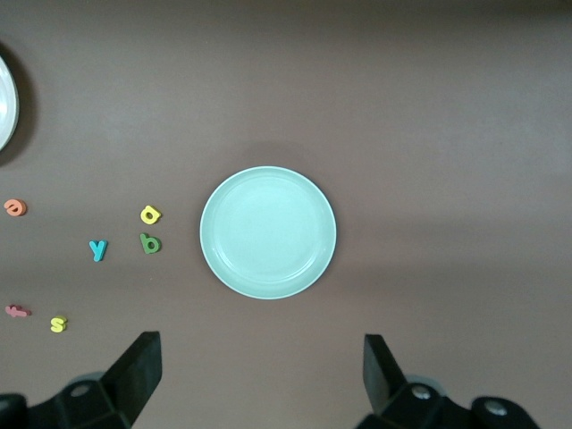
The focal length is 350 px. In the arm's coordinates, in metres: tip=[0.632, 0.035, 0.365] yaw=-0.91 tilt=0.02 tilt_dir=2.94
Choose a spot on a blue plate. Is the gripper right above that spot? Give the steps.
Blue plate: at (266, 221)
Going straight down, the gripper lands at: (282, 225)
Offset right in the picture ≈ -0.023 m
Offset up in the picture ≈ 0.006 m
Picture right, in the arm's axes = (cos(yaw), sin(yaw)) = (cos(-0.91), sin(-0.91)) = (0.614, -0.790)
Picture up, in the arm's axes = (-sin(yaw), cos(yaw)) = (0.790, 0.614)
Move = offset right × picture right + offset up × picture up = -0.023 × (0.614, -0.790) + 0.006 × (0.790, 0.614) = (-0.009, 0.022) m
New position = tip + move = (0.632, 0.035) + (-0.009, 0.022) = (0.623, 0.057) m
Distance to move = √((-0.009)² + 0.022²) = 0.024 m
Lined up (within 0.02 m)? 0.024 ≥ 0.02, so no
